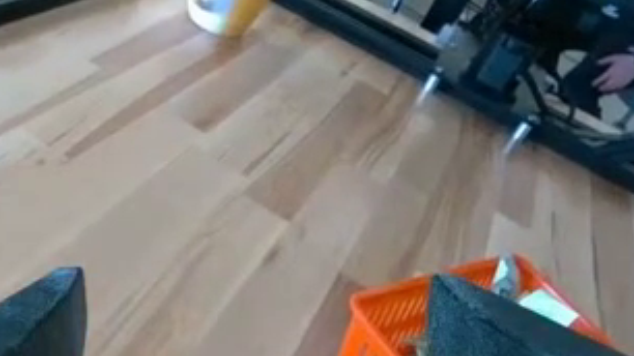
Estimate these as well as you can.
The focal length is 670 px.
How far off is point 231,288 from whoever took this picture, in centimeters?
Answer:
It's roughly 37.8 centimeters from the lens.
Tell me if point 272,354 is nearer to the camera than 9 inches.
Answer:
no
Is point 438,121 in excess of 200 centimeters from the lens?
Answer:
no
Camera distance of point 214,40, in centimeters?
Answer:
The depth is 63.7 centimeters.
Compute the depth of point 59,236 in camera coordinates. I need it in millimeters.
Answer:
The camera is 352 millimeters from point 59,236.
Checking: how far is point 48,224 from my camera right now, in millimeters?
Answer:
355 millimeters.
